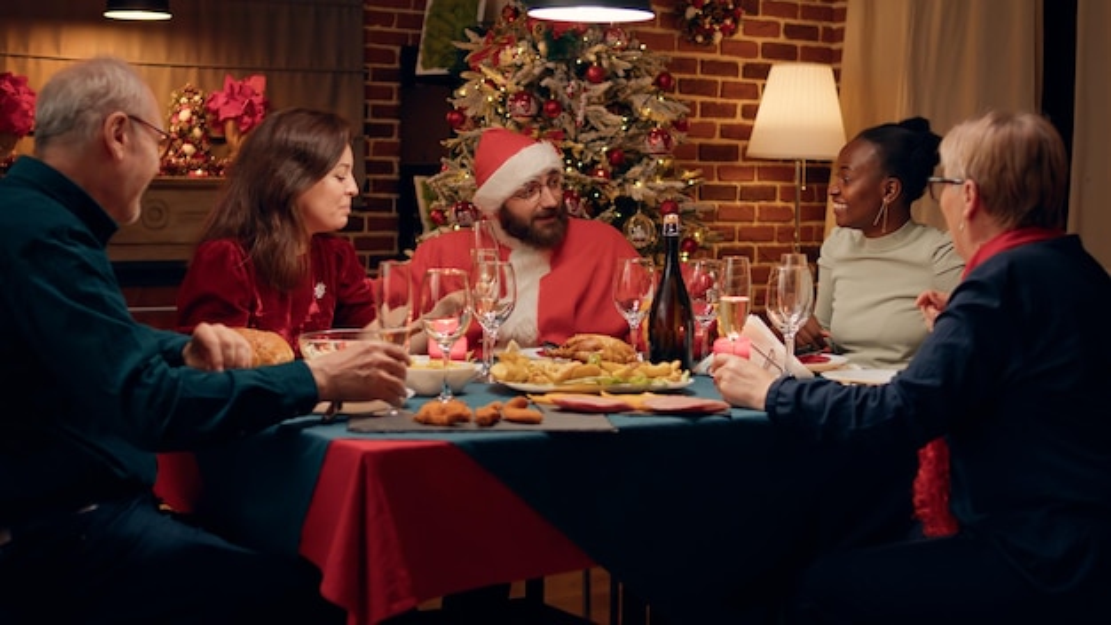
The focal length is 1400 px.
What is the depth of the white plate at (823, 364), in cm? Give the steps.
Opposite edges: (802, 364), (848, 361)
Actual size ~ 9.6 cm
Apparent size = sqrt((848 - 802)**2 + (364 - 361)**2) = 46 px
Depth = focal length * actual size / apparent size = 1400 * 9.6 / 46 = 292.2 cm
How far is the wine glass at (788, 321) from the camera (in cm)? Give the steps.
Opposite edges: (789, 264), (789, 373)
Actual size ~ 20.6 cm
Apparent size = 373 - 264 = 109 px
Depth = focal length * actual size / apparent size = 1400 * 20.6 / 109 = 264.6 cm
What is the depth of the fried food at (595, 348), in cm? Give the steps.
Opposite edges: (543, 348), (637, 353)
Actual size ~ 19.2 cm
Apparent size = sqrt((637 - 543)**2 + (353 - 348)**2) = 94 px
Depth = focal length * actual size / apparent size = 1400 * 19.2 / 94 = 286.0 cm
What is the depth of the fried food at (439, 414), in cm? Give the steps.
Opposite edges: (414, 414), (472, 414)
Actual size ~ 9.5 cm
Apparent size = 472 - 414 = 58 px
Depth = focal length * actual size / apparent size = 1400 * 9.5 / 58 = 229.3 cm
